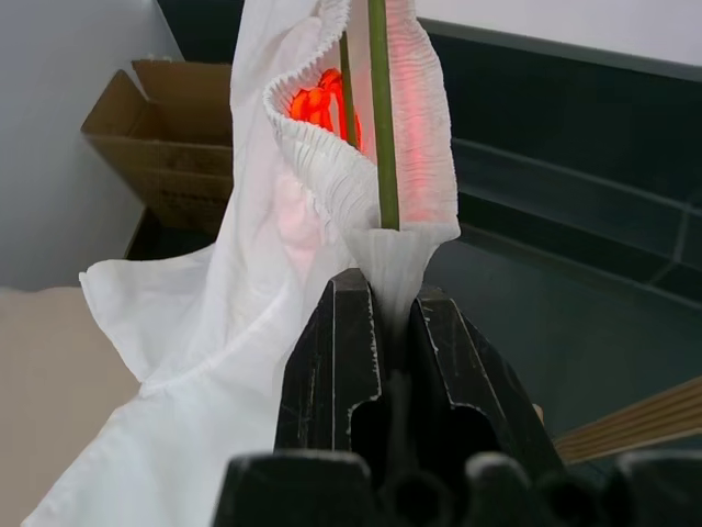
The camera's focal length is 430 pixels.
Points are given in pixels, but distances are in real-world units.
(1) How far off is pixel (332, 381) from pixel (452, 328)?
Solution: Approx. 0.022 m.
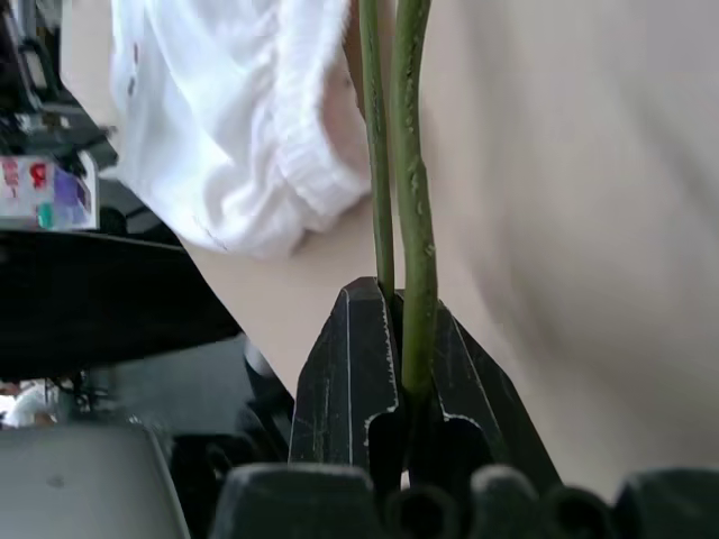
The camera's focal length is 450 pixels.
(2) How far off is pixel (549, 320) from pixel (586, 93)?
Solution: Approx. 0.059 m.
